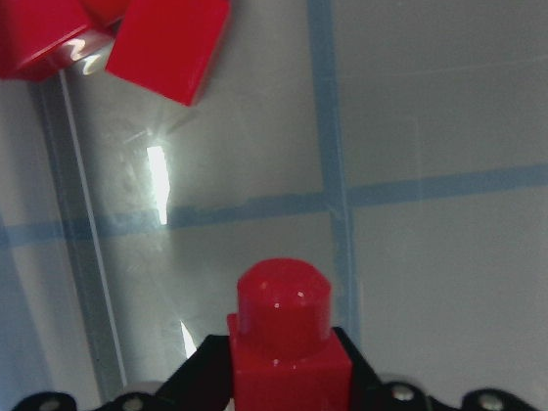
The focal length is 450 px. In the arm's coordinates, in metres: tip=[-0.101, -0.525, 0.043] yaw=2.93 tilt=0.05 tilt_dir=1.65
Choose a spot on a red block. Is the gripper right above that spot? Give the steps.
Red block: pixel (292, 365)
Where the gripper would land: (272, 351)
Offset right in the image ≈ 0.002 m
Offset up in the image ≈ 0.015 m (as if seen from straight overhead; perspective puts the point's pixel below the landing spot)
Image right, in the arm's axes = (cos(yaw), sin(yaw)) = (cos(2.93), sin(2.93)) = (-0.978, 0.210)
Image up, in the arm's axes = (-sin(yaw), cos(yaw)) = (-0.210, -0.978)
Move = offset right * image right + offset up * image up = 0.002 * (-0.978, 0.210) + 0.015 * (-0.210, -0.978) = (-0.005, -0.014) m
New position = tip + move = (-0.101, -0.525) + (-0.005, -0.014) = (-0.106, -0.539) m
Length of the move = sqrt((-0.005)^2 + (-0.014)^2) = 0.015 m
Lined up (within 0.02 m)? 0.015 < 0.02, so yes
